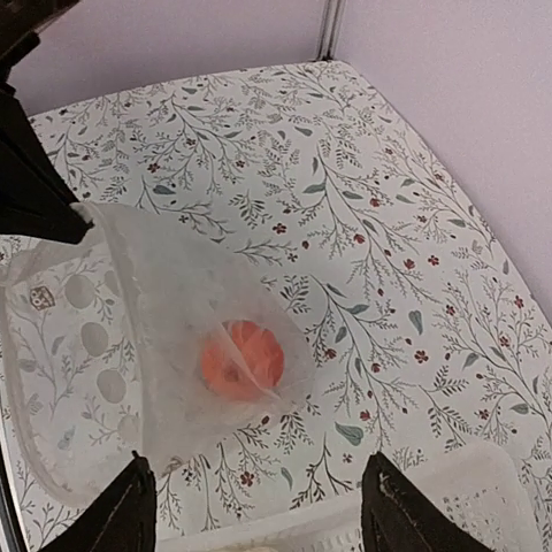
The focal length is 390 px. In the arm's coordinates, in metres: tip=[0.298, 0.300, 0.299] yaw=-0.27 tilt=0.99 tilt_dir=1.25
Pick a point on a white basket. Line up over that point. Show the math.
White basket: pixel (497, 493)
Where the gripper would land: (236, 484)
Gap right in the picture ≈ 0.223 m
Gap up in the picture ≈ -0.038 m
Picture right, in the arm's axes = (cos(yaw), sin(yaw)) = (cos(-0.27), sin(-0.27)) = (0.964, -0.267)
Picture up, in the arm's axes = (-sin(yaw), cos(yaw)) = (0.267, 0.964)
Move = gap right × picture right + gap up × picture up = 0.223 × (0.964, -0.267) + (-0.038) × (0.267, 0.964) = (0.205, -0.096) m
Target = tip + move = (0.298, 0.300) + (0.205, -0.096) = (0.503, 0.204) m
Distance to move = √(0.205² + (-0.096)²) = 0.226 m
Lined up already (within 0.02 m)? 0.226 ≥ 0.02, so no
